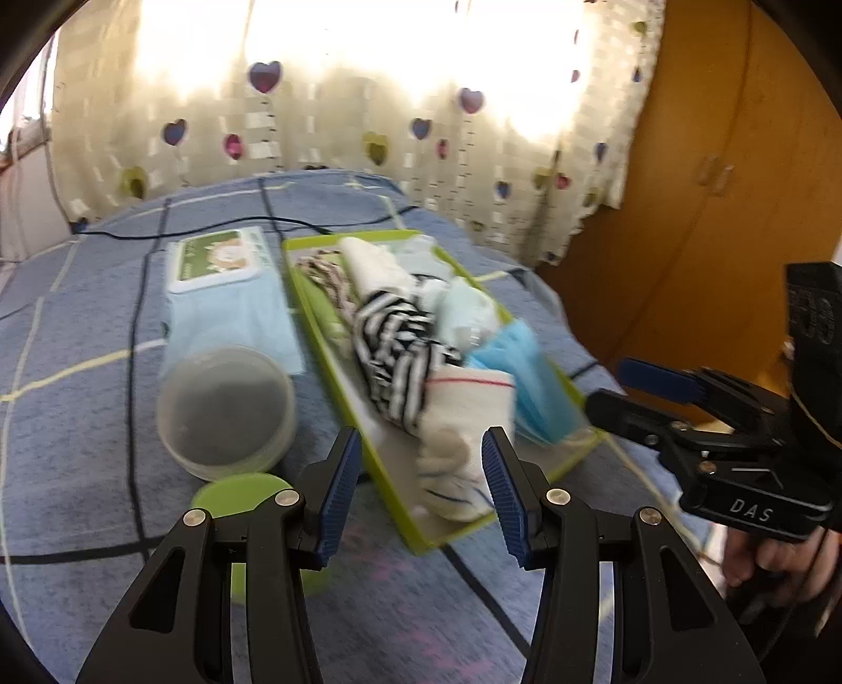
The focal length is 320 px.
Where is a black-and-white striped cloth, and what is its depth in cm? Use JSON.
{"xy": [396, 352], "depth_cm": 18.6}
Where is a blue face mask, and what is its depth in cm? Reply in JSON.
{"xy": [548, 414], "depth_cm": 19.1}
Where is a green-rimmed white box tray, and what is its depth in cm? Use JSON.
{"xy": [390, 452], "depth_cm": 18.5}
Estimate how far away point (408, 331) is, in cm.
19.6
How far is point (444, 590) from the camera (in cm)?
13.7
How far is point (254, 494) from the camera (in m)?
0.102
